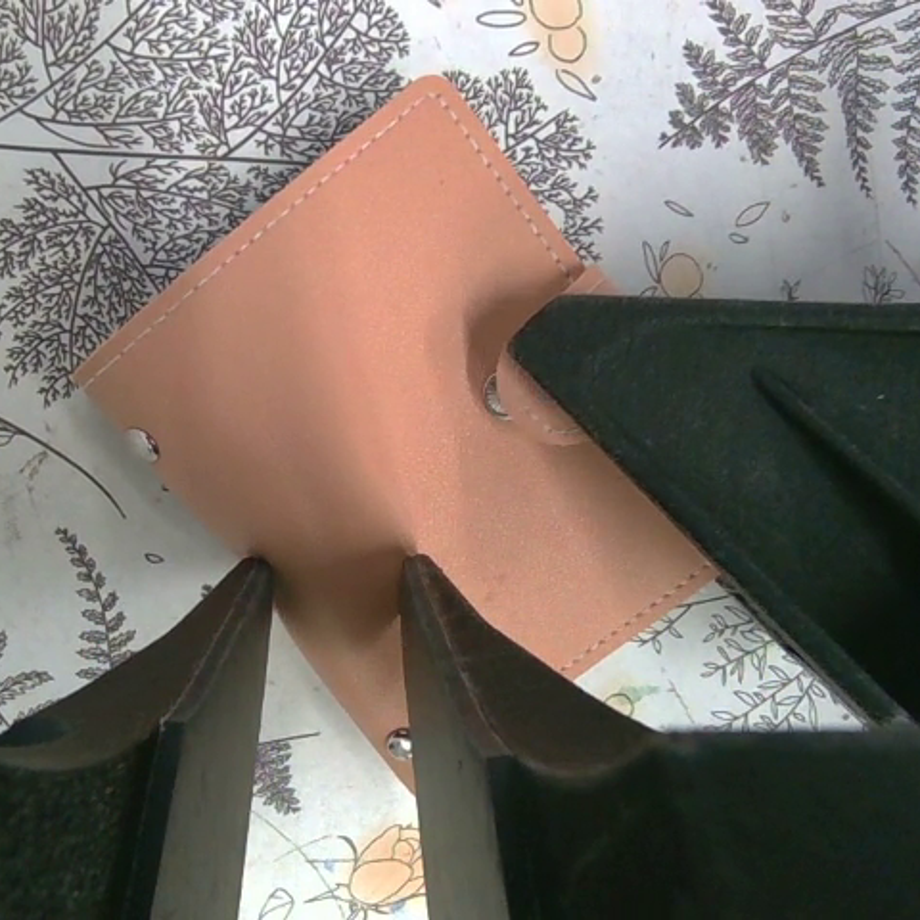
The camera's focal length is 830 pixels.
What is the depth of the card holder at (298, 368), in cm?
15.1
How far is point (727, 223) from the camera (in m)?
0.17
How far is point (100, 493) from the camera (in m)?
0.15
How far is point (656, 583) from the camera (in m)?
0.15
